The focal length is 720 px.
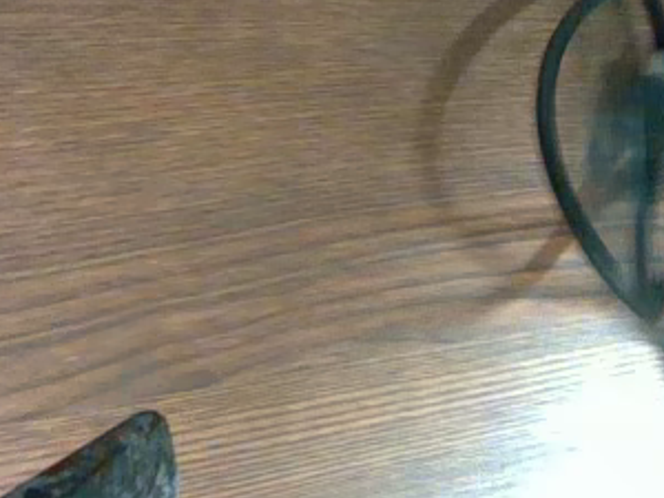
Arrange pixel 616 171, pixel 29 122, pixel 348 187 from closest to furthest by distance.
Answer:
pixel 29 122 < pixel 348 187 < pixel 616 171

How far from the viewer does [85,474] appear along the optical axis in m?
0.08

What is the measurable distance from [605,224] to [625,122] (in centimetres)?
3.7

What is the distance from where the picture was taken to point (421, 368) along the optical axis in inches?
8.66

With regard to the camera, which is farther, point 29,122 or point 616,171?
point 616,171

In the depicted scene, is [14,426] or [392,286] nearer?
[14,426]

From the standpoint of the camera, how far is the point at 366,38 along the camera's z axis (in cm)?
21.3

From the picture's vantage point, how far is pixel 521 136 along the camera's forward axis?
0.23m

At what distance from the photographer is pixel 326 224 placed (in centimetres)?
21.1

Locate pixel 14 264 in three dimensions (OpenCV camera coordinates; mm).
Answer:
(-77, 3, 191)

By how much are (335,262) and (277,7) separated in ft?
0.25

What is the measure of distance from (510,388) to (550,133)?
84 millimetres

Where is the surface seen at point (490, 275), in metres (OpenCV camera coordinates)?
(0.051, 0.008, 0.226)

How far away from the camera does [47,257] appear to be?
0.19 metres

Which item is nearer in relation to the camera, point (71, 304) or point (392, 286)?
point (71, 304)

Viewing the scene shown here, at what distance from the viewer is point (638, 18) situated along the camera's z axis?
0.784ft

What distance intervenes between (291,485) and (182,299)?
0.200 feet

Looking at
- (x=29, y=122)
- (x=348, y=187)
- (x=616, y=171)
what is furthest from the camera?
(x=616, y=171)

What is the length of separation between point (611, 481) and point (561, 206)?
96mm

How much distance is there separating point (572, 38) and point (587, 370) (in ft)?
0.37

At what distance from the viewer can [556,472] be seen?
233 millimetres

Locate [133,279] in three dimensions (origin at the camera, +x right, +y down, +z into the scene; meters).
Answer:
(-0.051, 0.008, 0.199)

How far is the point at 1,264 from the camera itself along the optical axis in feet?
0.62
